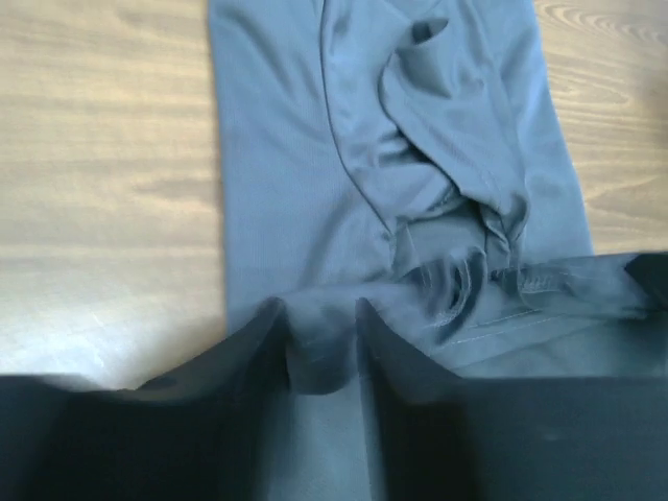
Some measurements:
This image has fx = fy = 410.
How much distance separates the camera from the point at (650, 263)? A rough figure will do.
8 in
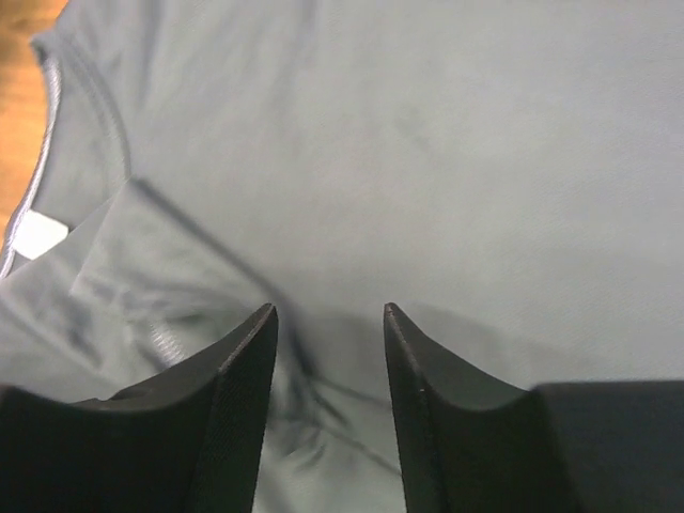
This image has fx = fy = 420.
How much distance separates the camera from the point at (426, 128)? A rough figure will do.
7 in
